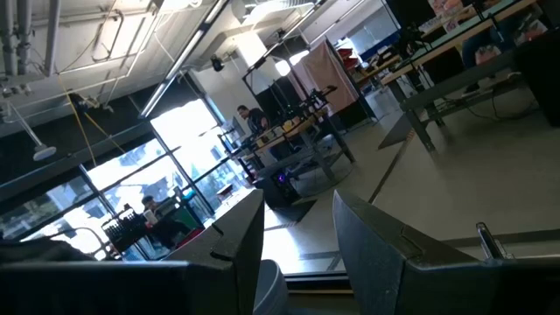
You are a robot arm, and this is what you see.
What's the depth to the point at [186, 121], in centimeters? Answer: 491.2 centimeters
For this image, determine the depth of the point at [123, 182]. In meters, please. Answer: 4.353 meters
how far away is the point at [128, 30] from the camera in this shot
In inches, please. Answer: 140.7 inches
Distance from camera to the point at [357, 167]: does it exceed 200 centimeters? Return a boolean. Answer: true
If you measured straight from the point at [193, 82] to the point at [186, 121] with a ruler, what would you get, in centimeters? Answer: 70.2 centimeters
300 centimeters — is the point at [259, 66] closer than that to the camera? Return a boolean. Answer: false
